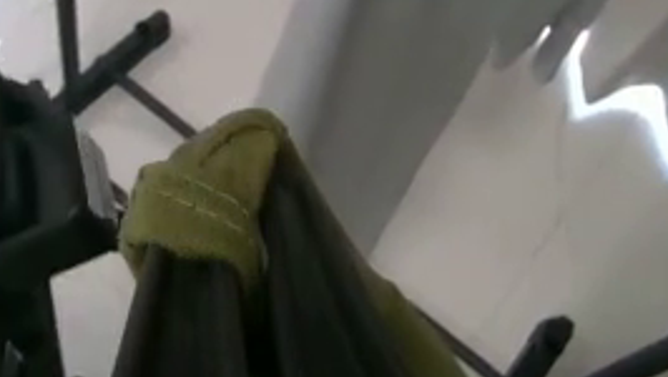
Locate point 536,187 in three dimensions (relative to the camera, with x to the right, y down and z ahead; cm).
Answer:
(28.5, -0.2, 127.4)

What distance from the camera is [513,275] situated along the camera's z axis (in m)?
1.201

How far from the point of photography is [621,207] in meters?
1.291

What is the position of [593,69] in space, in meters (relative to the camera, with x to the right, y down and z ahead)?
(0.384, -0.182, 1.345)

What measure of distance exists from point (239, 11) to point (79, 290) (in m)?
0.528

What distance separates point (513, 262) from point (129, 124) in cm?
57.6

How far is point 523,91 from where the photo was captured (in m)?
1.340

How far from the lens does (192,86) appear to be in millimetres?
1216

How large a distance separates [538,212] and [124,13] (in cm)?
68.8

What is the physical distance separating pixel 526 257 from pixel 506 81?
0.949ft

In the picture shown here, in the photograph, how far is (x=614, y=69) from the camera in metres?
1.307

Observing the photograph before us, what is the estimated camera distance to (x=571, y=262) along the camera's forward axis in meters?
1.231

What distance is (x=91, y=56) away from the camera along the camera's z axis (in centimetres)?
119.9

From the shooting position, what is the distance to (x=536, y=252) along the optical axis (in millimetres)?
1226

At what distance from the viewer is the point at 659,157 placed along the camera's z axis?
134.3 centimetres

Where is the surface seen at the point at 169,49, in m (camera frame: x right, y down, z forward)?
(-0.255, -0.216, 1.238)
